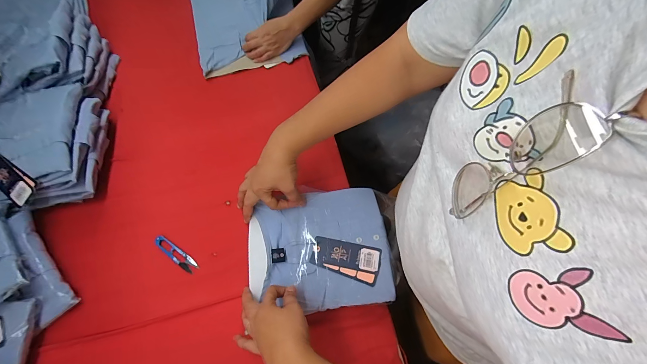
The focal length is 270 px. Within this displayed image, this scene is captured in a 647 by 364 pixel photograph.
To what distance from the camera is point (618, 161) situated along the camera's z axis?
0.14 metres

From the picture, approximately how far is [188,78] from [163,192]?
0.997 ft

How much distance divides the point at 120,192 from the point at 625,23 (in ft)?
2.43

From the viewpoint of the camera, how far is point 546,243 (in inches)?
7.15

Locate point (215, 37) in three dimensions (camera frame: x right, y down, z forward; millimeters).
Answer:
(-289, -387, 734)

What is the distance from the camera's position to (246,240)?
0.54 meters

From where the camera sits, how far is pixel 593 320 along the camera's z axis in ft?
0.52

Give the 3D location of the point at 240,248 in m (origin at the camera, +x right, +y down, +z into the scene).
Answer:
(-0.163, 0.131, 0.537)

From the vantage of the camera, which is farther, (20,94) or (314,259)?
(20,94)

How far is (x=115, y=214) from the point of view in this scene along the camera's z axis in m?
0.56

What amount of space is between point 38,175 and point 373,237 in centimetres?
60.7

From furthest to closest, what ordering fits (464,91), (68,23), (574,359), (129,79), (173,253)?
(129,79) → (68,23) → (173,253) → (464,91) → (574,359)

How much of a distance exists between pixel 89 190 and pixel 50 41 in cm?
31.3

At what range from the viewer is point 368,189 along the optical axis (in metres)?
0.53

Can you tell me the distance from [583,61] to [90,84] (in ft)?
2.69

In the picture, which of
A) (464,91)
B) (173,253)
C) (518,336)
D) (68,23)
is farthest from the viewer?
(68,23)

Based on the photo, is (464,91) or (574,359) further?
(464,91)

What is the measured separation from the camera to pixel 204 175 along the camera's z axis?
24.15 inches

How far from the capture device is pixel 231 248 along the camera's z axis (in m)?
0.54

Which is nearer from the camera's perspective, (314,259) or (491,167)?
(491,167)

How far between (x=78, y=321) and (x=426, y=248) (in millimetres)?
608

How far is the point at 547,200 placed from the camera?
190 mm

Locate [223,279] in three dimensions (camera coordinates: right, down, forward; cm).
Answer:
(-19.0, 18.4, 51.7)
